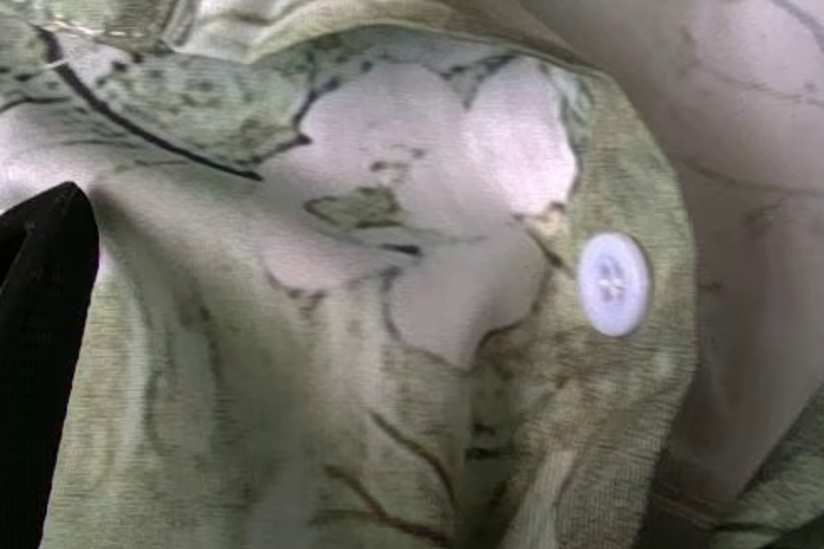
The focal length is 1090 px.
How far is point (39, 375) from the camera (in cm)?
11.5
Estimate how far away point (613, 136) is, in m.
0.12
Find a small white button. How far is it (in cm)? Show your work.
Location: (611, 284)
Edge pixels: (614, 232), (614, 336)
Span in pixels = 336 - 232 = 104 px
Actual span ≈ 1.2 cm
Distance = focal length × actual span / span in pixels = 1090 × 1.2 / 104 = 12.6 cm
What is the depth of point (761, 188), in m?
0.15
